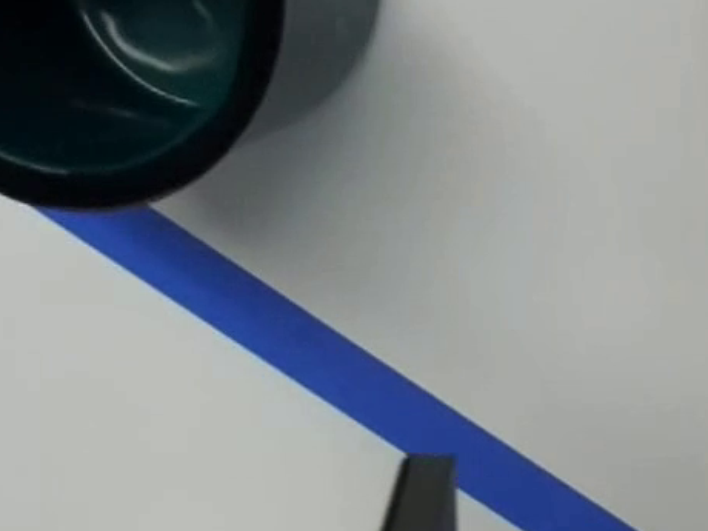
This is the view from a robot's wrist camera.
**Question:** Give me the range from the camera to pixel (547, 168). Reply in plain English.
**Answer:** About 33.2 cm.

**Question:** How far is pixel (384, 404) from where the picture was taken? Reply in plain English.
**Answer:** 36.9 cm.

**Question:** Which lies at a shorter distance from the camera: pixel (231, 202) or pixel (285, 70)? Reply in plain English.
**Answer:** Closer: pixel (285, 70)

**Question:** Let me know the depth of pixel (593, 253). Reply in plain English.
**Answer:** 33.5 cm, roughly.

